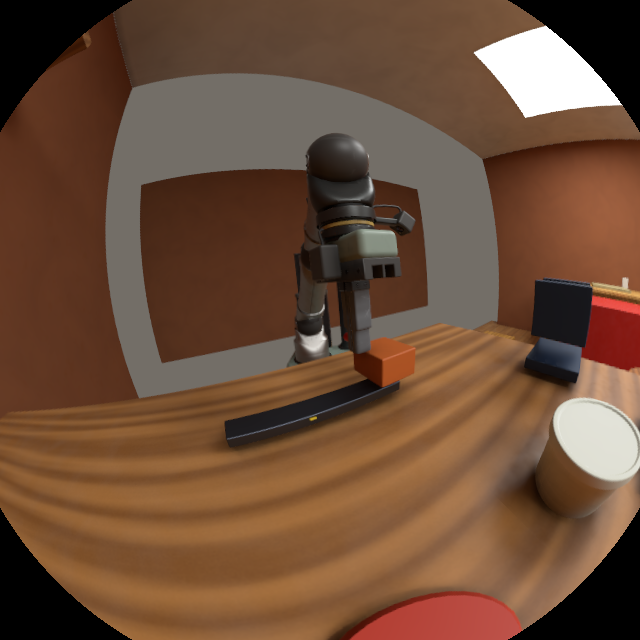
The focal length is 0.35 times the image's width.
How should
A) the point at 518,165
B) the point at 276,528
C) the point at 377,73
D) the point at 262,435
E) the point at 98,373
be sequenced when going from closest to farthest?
the point at 276,528 < the point at 262,435 < the point at 98,373 < the point at 377,73 < the point at 518,165

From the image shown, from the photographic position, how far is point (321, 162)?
20.0cm

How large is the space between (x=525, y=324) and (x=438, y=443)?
3.99 meters

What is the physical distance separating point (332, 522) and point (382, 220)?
30.7cm

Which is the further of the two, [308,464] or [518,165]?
[518,165]

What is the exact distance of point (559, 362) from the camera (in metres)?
0.19

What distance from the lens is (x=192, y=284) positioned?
2999mm

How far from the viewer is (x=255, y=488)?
0.489ft

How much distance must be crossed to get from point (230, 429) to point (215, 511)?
93 mm

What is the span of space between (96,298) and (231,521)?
1.43 metres

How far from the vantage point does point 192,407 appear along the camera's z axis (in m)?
0.28

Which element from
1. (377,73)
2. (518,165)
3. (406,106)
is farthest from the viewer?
(518,165)

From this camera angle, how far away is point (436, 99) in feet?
4.32

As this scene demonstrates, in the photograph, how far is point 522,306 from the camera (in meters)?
2.56

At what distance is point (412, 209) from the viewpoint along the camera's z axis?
4506 mm

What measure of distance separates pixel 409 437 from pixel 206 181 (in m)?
3.95

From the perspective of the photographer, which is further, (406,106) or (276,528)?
(406,106)

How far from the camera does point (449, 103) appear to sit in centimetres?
132.2

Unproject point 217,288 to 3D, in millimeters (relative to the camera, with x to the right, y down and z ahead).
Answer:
(-1577, -485, 3175)

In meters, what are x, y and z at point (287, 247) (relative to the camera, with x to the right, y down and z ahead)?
(-0.535, -1.193, 3.524)

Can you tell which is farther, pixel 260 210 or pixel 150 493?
pixel 260 210

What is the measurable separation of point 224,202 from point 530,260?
4887mm

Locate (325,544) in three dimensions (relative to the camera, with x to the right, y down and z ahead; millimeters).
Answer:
(4, 151, 96)
